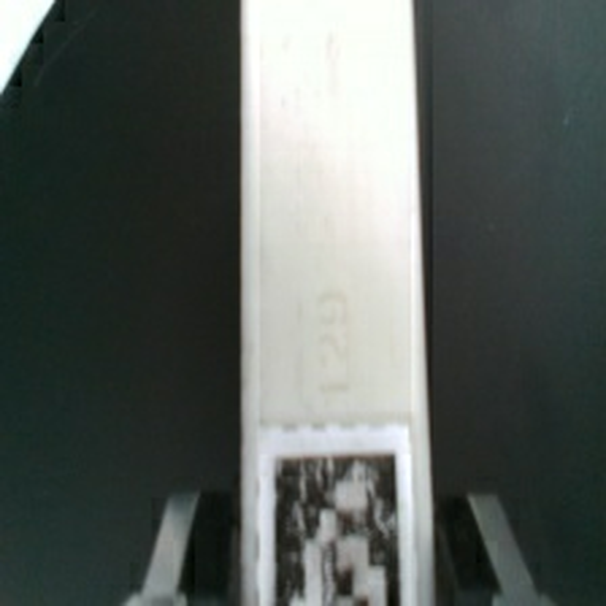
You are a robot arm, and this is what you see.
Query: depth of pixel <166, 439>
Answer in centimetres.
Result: 13.9 cm
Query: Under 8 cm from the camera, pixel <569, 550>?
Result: no
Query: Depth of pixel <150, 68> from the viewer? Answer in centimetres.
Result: 14.1 cm
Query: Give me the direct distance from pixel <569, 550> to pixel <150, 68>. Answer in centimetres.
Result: 15.4 cm
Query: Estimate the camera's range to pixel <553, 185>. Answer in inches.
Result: 5.0 in
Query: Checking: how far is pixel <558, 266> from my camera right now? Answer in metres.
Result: 0.127 m
